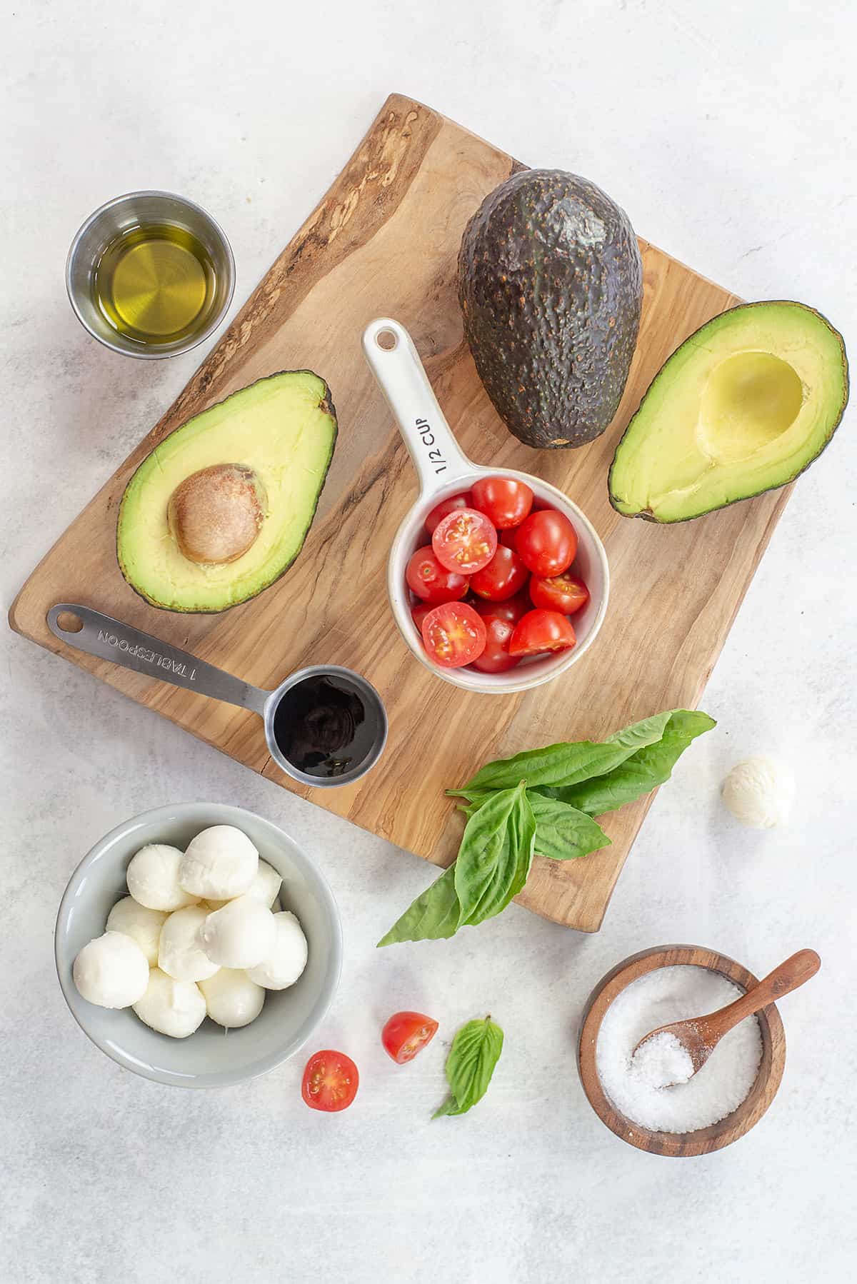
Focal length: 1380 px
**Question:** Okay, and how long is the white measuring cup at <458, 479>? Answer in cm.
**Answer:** 15.0 centimeters.

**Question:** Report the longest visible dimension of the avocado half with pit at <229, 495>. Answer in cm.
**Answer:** 9.9 centimeters.

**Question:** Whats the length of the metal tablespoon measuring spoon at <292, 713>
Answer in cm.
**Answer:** 14.1 centimeters.

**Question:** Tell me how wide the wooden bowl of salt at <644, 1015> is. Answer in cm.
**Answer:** 8.6 centimeters.

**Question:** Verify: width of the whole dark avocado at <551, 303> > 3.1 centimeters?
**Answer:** Yes.

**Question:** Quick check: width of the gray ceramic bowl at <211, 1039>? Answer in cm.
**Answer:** 10.7 centimeters.

